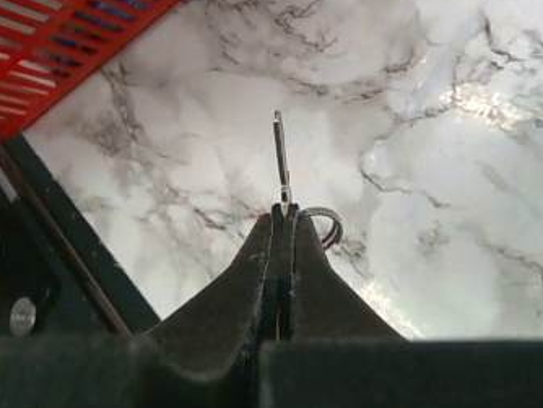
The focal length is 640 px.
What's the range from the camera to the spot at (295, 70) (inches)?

14.7

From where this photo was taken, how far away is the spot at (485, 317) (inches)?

11.0

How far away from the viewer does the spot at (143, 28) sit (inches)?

18.2

